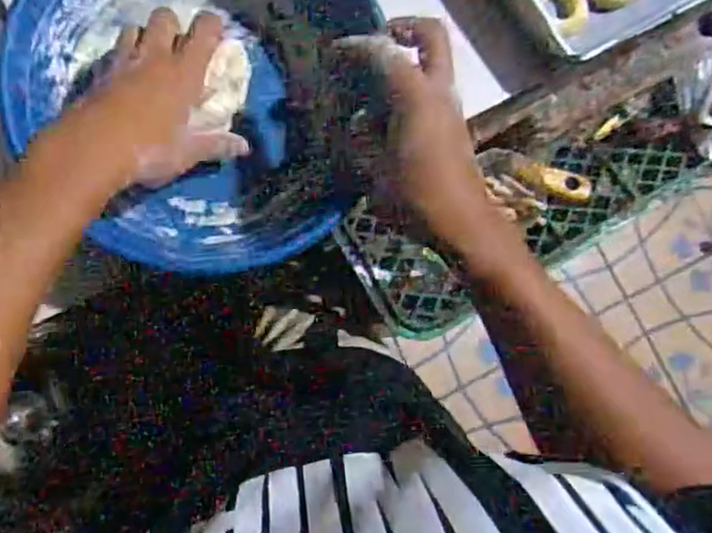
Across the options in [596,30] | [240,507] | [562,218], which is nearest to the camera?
[240,507]

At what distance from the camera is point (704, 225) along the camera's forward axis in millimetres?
1733

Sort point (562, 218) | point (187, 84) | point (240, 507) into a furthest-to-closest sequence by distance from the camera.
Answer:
point (562, 218), point (187, 84), point (240, 507)

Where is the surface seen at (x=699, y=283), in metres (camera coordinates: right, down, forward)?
(0.781, 0.039, 1.709)

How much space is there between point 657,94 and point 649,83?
0.139 ft

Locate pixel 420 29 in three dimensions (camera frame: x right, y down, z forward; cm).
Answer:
(4.0, -15.6, 45.9)

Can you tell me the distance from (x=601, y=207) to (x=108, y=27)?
549 millimetres

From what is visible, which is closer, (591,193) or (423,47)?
(423,47)

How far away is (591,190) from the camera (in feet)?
2.546

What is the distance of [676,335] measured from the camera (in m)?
1.647

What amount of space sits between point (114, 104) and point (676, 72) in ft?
2.028

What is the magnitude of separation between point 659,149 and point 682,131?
28mm

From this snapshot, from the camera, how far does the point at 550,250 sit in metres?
0.767

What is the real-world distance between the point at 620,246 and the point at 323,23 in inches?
47.00

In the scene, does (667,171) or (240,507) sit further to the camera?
(667,171)

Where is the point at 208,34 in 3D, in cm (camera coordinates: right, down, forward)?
(-10.1, -15.7, 45.5)

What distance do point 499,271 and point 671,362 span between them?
1.367 m

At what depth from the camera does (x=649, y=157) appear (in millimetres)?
802

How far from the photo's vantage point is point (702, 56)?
77.6 centimetres

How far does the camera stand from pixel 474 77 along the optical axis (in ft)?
1.932

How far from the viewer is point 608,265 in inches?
60.60

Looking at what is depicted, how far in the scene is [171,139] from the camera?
0.424m
